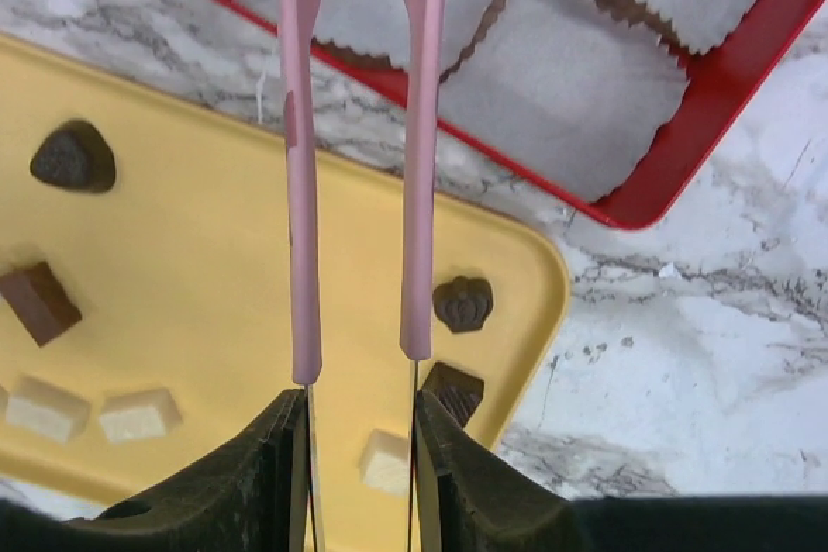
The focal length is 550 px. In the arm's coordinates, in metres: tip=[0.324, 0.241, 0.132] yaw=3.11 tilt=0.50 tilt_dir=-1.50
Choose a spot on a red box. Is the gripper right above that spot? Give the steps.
Red box: at (725, 76)
Going straight down, the gripper lands at: (383, 283)
Error right in the picture ≈ 0.117 m
Error up in the picture ≈ 0.083 m
Picture right, in the arm's axes = (cos(yaw), sin(yaw)) = (cos(3.11), sin(3.11)) = (-1.000, 0.032)
Picture up, in the arm's axes = (-sin(yaw), cos(yaw)) = (-0.032, -1.000)
Move = error right × picture right + error up × picture up = 0.117 × (-1.000, 0.032) + 0.083 × (-0.032, -1.000) = (-0.120, -0.079) m
Goal = tip + move = (0.324, 0.241) + (-0.120, -0.079) = (0.204, 0.162) m
Length of the move = √((-0.120)² + (-0.079)²) = 0.144 m
Lined up (within 0.02 m)? 0.144 ≥ 0.02, so no
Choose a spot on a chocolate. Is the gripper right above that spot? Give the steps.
Chocolate: at (75, 158)
Going straight down, the gripper lands at: (383, 283)
Error right in the picture ≈ -0.124 m
Error up in the picture ≈ 0.058 m
Picture right, in the arm's axes = (cos(yaw), sin(yaw)) = (cos(3.11), sin(3.11)) = (-1.000, 0.032)
Picture up, in the arm's axes = (-sin(yaw), cos(yaw)) = (-0.032, -1.000)
Move = error right × picture right + error up × picture up = -0.124 × (-1.000, 0.032) + 0.058 × (-0.032, -1.000) = (0.122, -0.062) m
Goal = tip + move = (0.324, 0.241) + (0.122, -0.062) = (0.446, 0.179) m
Length of the move = √(0.122² + (-0.062)²) = 0.137 m
Lined up (within 0.02 m)? 0.137 ≥ 0.02, so no
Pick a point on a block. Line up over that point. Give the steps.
Block: at (44, 410)
Going straight down, the gripper lands at: (383, 283)
Error right in the picture ≈ -0.172 m
Error up in the picture ≈ -0.063 m
Picture right, in the arm's axes = (cos(yaw), sin(yaw)) = (cos(3.11), sin(3.11)) = (-1.000, 0.032)
Picture up, in the arm's axes = (-sin(yaw), cos(yaw)) = (-0.032, -1.000)
Move = error right × picture right + error up × picture up = -0.172 × (-1.000, 0.032) + (-0.063) × (-0.032, -1.000) = (0.174, 0.057) m
Goal = tip + move = (0.324, 0.241) + (0.174, 0.057) = (0.498, 0.298) m
Length of the move = √(0.174² + 0.057²) = 0.183 m
Lined up already (within 0.02 m)? 0.183 ≥ 0.02, so no
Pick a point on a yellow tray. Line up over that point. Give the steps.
Yellow tray: at (172, 262)
Going straight down, the gripper lands at: (383, 283)
Error right in the picture ≈ -0.098 m
Error up in the picture ≈ 0.010 m
Picture right, in the arm's axes = (cos(yaw), sin(yaw)) = (cos(3.11), sin(3.11)) = (-1.000, 0.032)
Picture up, in the arm's axes = (-sin(yaw), cos(yaw)) = (-0.032, -1.000)
Move = error right × picture right + error up × picture up = -0.098 × (-1.000, 0.032) + 0.010 × (-0.032, -1.000) = (0.098, -0.013) m
Goal = tip + move = (0.324, 0.241) + (0.098, -0.013) = (0.422, 0.228) m
Length of the move = √(0.098² + (-0.013)²) = 0.099 m
Lined up already (within 0.02 m)? 0.099 ≥ 0.02, so no
